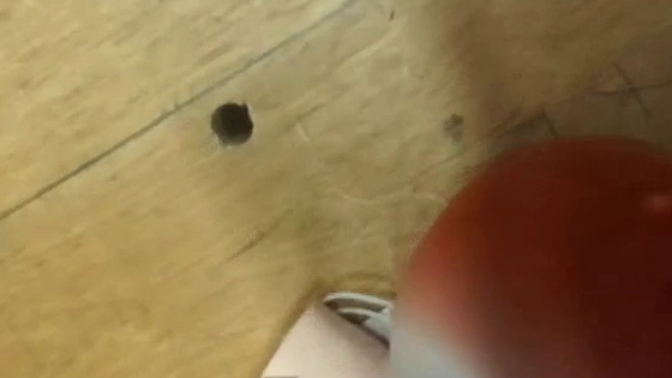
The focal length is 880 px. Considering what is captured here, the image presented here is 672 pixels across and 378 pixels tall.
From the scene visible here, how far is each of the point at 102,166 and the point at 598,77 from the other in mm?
113

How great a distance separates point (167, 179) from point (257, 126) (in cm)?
2.6

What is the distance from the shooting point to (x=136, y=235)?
21.3 centimetres

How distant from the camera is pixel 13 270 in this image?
22.2 centimetres

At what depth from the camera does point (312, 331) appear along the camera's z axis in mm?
207

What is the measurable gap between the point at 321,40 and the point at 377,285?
0.186 feet

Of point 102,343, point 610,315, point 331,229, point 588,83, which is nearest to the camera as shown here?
point 610,315

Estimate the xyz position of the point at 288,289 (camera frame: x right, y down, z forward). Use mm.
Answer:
(-11, 24, 209)

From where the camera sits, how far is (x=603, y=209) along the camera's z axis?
0.450ft

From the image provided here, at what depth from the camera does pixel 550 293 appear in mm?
132

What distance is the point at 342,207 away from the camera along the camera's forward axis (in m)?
0.20

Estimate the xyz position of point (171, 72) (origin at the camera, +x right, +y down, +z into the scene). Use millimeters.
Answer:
(-36, -25, 200)

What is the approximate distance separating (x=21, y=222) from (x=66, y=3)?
2.16 inches

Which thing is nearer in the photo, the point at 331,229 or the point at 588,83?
the point at 588,83

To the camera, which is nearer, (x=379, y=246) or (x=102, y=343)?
(x=379, y=246)

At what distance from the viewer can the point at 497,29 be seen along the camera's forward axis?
18.3cm

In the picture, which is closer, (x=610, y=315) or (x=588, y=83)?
(x=610, y=315)

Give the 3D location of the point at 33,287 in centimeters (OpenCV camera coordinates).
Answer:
(-7.6, 2.5, 22.3)

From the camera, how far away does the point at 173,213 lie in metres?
0.21

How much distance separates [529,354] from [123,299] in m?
0.12

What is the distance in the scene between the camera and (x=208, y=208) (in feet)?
0.68

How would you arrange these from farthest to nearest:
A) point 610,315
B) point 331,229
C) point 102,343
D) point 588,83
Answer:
point 102,343
point 331,229
point 588,83
point 610,315

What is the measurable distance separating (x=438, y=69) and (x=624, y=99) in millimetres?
39
